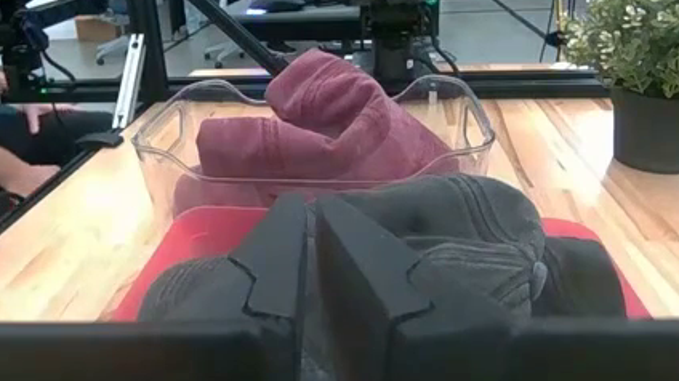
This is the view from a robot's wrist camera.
1. Robot, how far are your fingertips from the potted plant at x=673, y=36? No need to be exact.
44 cm
